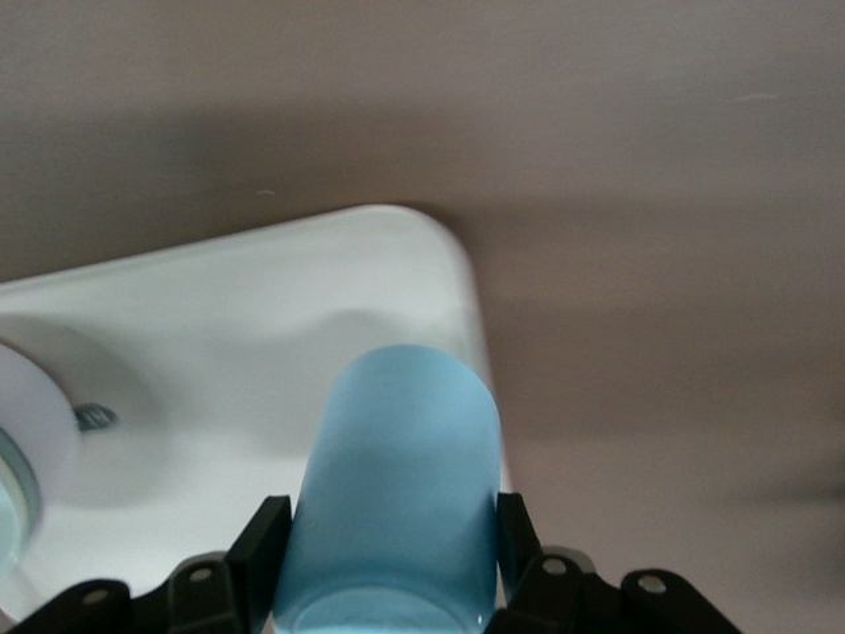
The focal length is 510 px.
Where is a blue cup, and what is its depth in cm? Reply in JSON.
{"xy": [394, 482], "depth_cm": 13.5}
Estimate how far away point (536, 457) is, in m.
0.278
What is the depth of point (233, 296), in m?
0.234
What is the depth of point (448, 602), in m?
0.116
